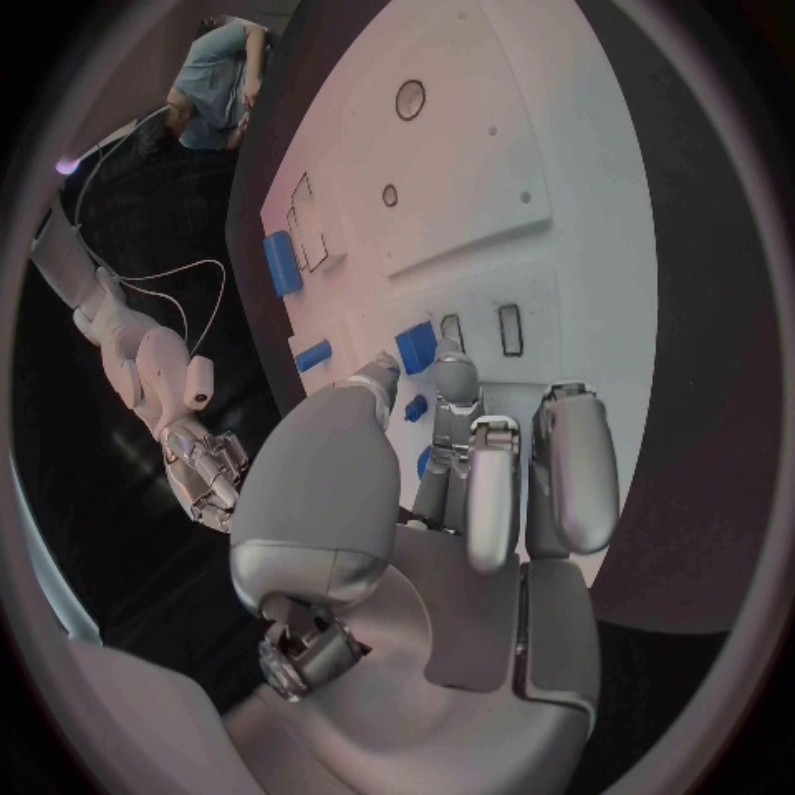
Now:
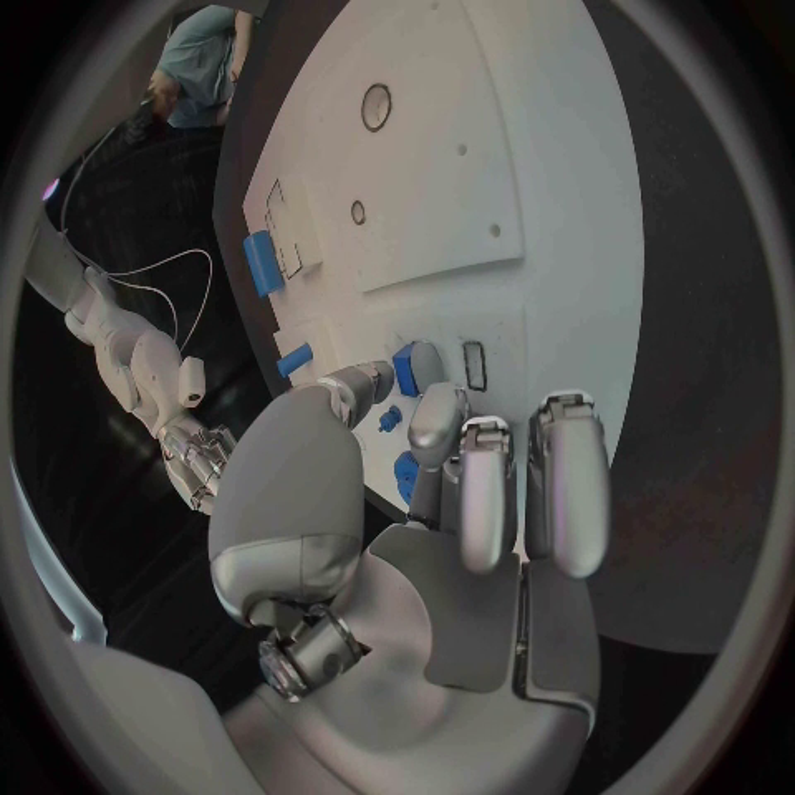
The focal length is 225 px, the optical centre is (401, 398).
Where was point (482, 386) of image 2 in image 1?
[518, 351]
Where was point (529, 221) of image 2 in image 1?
[553, 189]
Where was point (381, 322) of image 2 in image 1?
[410, 303]
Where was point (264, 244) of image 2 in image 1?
[283, 243]
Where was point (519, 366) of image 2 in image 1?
[554, 324]
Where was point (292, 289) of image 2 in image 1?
[310, 287]
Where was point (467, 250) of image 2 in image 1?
[500, 217]
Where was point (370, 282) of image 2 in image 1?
[400, 262]
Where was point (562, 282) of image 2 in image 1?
[587, 240]
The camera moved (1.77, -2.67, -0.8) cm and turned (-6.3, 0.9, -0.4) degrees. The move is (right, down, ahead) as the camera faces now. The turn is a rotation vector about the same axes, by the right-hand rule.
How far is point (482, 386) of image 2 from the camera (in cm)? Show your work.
Same point in image 1: (518, 351)
Lens distortion: too large to triangulate
Depth ≈ 11.8 cm
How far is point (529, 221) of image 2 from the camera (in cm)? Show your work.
Same point in image 1: (553, 189)
Lens distortion: too large to triangulate
Depth ≈ 7.3 cm
